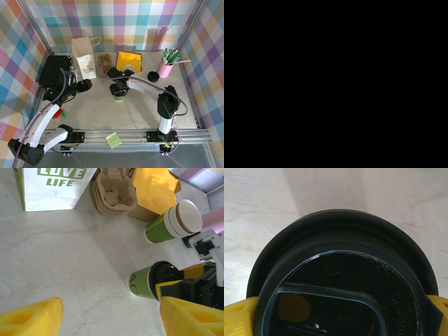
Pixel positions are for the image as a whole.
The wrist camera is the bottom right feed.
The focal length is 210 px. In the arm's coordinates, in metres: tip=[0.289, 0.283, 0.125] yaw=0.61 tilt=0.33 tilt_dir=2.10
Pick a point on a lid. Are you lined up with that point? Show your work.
Lid: at (343, 277)
Spot straight below the gripper: (343, 308)
Gap right in the picture ~ 0.000 m
Gap up in the picture ~ 0.018 m
Picture right, in the arm's axes = (cos(yaw), sin(yaw)) = (cos(0.61), sin(0.61)) = (0.820, 0.573)
Picture up, in the arm's axes = (-sin(yaw), cos(yaw)) = (-0.573, 0.820)
Move = gap right * picture right + gap up * picture up = 0.000 * (0.820, 0.573) + 0.018 * (-0.573, 0.820) = (-0.010, 0.015) m
Goal = tip + move = (0.289, 0.283) + (-0.010, 0.015) = (0.279, 0.298) m
Distance to move = sqrt((-0.010)**2 + 0.015**2) = 0.018 m
Lined up (within 0.02 m)? 0.018 < 0.02, so yes
